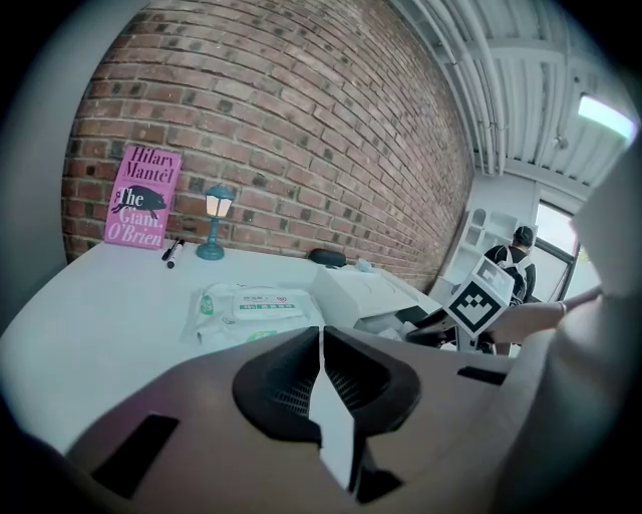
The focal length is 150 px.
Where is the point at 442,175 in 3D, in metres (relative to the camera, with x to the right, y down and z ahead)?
(1.051, -0.677, 0.993)

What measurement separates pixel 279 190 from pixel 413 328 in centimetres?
51.9

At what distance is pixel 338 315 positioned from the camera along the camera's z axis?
0.24m

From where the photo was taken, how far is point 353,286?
0.29 metres

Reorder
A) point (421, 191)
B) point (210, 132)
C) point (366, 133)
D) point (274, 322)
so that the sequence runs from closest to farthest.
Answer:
point (274, 322) → point (210, 132) → point (366, 133) → point (421, 191)

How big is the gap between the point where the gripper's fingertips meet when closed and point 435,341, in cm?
22.3

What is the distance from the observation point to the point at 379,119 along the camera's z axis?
51.8cm

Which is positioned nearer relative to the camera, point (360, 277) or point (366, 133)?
point (360, 277)

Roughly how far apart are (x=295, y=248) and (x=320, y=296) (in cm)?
31.6

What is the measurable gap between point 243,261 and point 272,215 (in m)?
0.18

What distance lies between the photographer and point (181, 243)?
327mm

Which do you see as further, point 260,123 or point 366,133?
point 366,133

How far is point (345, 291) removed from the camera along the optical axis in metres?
0.24

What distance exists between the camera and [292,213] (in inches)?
20.24

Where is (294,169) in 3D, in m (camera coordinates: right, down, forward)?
(-0.080, -0.278, 0.453)

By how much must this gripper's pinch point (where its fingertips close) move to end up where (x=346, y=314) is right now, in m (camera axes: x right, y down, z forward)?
(0.036, 0.042, 0.120)

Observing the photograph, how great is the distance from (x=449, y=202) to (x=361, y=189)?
55.51 inches

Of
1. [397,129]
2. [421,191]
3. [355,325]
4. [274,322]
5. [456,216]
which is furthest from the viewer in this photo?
[456,216]

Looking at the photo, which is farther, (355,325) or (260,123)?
(260,123)

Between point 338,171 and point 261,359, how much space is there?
60.8 cm

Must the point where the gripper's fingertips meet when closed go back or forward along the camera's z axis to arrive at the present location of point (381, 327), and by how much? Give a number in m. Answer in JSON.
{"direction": "forward", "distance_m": 0.191}

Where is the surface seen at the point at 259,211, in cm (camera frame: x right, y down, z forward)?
(-18.9, -13.7, 45.3)

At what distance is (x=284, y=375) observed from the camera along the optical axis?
63mm

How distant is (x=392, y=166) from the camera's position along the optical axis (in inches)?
26.16

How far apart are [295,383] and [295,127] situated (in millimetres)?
576

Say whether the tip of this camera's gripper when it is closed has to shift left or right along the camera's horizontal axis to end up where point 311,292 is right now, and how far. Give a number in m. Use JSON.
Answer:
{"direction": "left", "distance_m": 0.025}

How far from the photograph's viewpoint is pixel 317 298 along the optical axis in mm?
302
